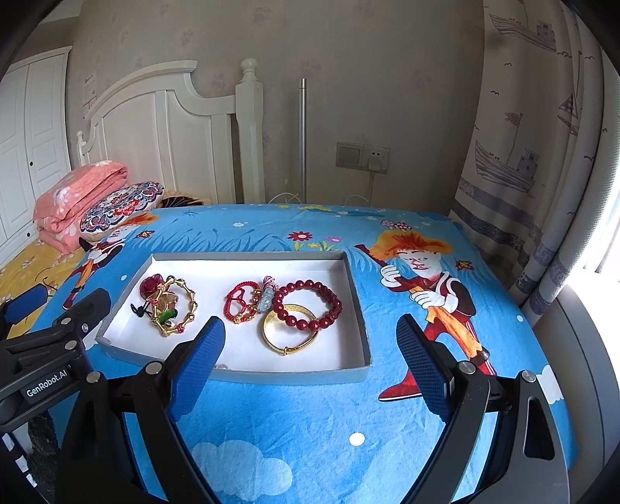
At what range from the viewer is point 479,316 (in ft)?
0.84

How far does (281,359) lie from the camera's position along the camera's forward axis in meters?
0.22

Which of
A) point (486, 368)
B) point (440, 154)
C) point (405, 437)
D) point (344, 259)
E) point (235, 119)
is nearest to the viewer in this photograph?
point (405, 437)

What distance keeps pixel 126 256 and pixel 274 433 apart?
400 millimetres

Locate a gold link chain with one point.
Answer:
(186,306)

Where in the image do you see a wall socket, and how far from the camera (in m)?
[380,155], 0.714 m

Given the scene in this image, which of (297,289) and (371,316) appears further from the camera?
(297,289)

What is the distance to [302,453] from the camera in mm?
143

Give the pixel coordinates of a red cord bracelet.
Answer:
(237, 301)

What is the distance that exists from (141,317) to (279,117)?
2.427 feet

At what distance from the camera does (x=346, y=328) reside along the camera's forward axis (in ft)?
0.81

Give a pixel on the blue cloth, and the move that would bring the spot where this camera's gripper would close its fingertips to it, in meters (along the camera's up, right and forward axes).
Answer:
(310, 419), offset (-0.102, -0.002, 0.040)

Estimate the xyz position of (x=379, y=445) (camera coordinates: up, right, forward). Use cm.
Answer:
(-15.6, 5.6, 14.5)

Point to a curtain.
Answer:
(543,175)

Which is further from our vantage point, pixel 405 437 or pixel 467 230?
pixel 467 230

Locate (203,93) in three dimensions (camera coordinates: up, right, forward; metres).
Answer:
(0.638, -0.423, 0.704)

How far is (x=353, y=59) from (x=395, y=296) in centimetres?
71.8

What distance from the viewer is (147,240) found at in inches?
15.53

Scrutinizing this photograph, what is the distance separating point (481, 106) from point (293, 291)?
0.59 metres

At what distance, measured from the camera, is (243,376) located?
182 millimetres

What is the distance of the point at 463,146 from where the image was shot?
2.002 ft

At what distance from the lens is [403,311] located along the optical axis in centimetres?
27.0

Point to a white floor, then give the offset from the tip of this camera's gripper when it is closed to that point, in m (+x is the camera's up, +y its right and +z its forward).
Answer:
(340, 349), offset (-0.057, 0.028, 0.098)
